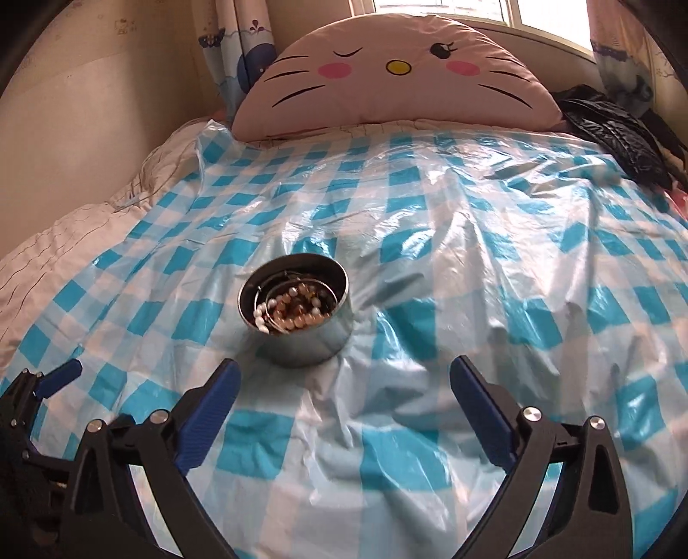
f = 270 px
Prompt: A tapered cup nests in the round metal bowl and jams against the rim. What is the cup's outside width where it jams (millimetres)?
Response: 93 millimeters

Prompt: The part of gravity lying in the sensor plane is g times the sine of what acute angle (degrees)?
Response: 46 degrees

